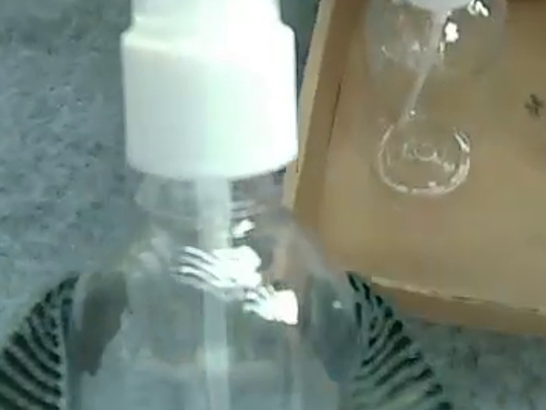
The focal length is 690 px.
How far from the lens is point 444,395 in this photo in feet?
0.31

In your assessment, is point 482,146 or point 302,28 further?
point 302,28

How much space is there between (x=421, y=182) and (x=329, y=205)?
0.118 feet

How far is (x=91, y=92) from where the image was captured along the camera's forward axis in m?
0.31

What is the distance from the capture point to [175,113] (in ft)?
0.27

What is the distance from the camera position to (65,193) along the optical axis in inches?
11.41

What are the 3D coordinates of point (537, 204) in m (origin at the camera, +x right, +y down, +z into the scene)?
(0.096, -0.001, 0.256)

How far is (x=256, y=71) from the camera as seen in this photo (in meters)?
0.08

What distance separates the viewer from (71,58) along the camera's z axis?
12.64 inches

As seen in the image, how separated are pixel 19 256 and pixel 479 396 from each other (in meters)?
0.18

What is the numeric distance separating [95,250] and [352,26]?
14.2cm

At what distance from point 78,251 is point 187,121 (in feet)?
0.68

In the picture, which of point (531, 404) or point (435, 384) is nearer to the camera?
point (435, 384)

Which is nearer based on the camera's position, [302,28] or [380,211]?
[380,211]

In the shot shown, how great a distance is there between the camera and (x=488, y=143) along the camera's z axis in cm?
26.9

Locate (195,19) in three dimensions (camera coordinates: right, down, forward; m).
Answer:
(-0.009, -0.022, 0.081)

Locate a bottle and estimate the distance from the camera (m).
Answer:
(202, 225), 0.087 m

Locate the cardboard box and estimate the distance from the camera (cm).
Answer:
(325,126), 26.5 cm

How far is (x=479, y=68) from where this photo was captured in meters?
0.20
